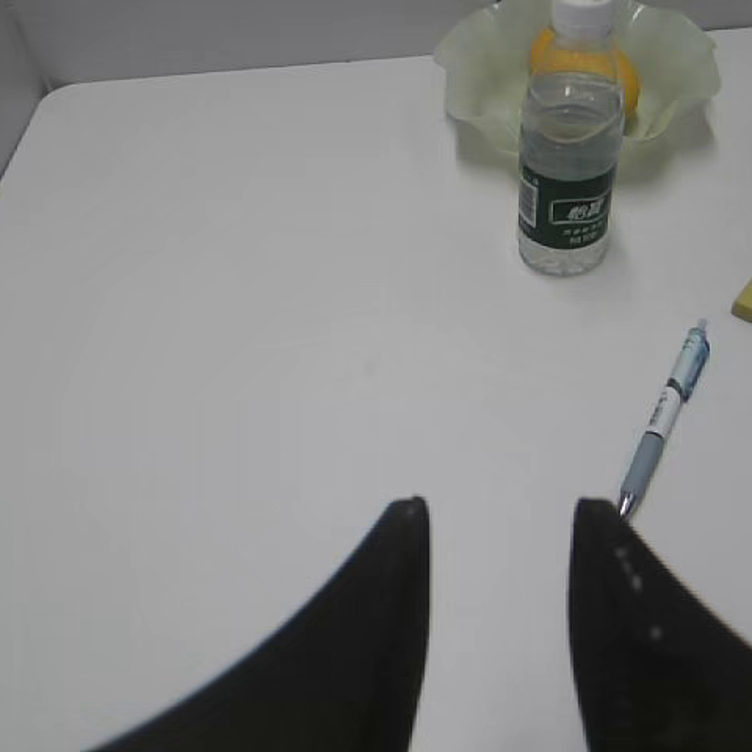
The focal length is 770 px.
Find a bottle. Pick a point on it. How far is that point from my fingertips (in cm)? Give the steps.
Where the fingertips would meet: at (495, 550), depth ≈ 12.0 cm
Bottle: at (572, 108), depth ≈ 41.9 cm
Ahead = object depth - fingertip depth = 41.9 - 12.0 = 29.9 cm
Right of the fingertips ≈ 4.8 cm
Down from the fingertips ≈ -16.1 cm
Distance = √(ahead² + right² + down²) = √(29.9² + 4.8² + (-16.1)²) = 34.3 cm
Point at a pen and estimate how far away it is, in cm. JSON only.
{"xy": [694, 353], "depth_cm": 44.5}
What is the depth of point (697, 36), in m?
0.597
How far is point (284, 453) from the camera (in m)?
0.416
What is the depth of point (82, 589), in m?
0.369
